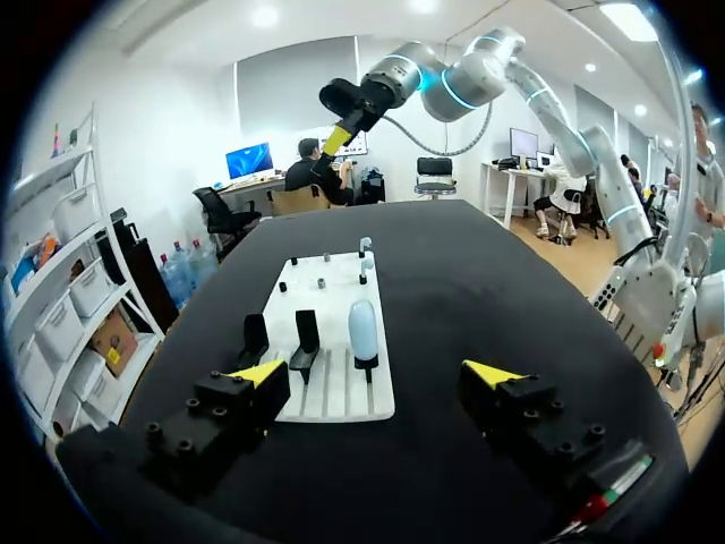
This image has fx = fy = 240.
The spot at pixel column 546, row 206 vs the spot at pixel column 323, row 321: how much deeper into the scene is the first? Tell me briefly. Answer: The spot at pixel column 546, row 206 sits 1.80 meters further back.
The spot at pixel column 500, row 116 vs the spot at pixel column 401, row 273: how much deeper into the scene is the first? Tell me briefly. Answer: The spot at pixel column 500, row 116 sits 1.69 meters further back.
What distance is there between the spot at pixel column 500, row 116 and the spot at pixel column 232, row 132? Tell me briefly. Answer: Roughly 3.27 meters.
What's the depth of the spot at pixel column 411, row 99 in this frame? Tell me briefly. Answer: 2.15 meters, roughly.
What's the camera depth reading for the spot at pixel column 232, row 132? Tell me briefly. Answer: Depth: 2.20 meters.
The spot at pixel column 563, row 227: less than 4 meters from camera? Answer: yep
